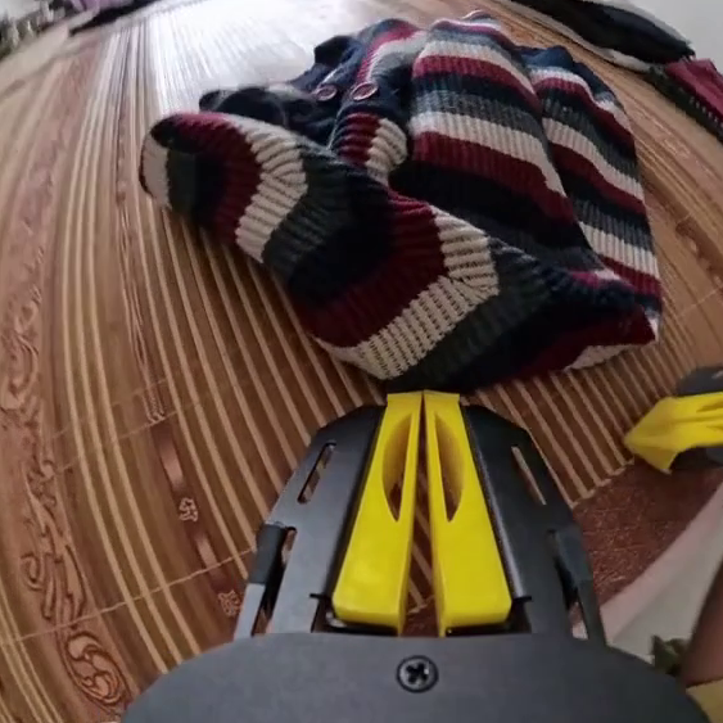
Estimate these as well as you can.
Is it the spot at (638, 360) or the spot at (653, 193) that's farther from the camera? Reply in plain English.
Measured from the camera, the farther of the spot at (638, 360) and the spot at (653, 193) is the spot at (653, 193).
I'd like the distance from the camera to the spot at (697, 349). No need to be exact. Reply in plain English.
The spot at (697, 349) has a depth from the camera of 23 cm.
The spot at (676, 491) vs the spot at (649, 177): is the first one nearer the camera?
Yes.
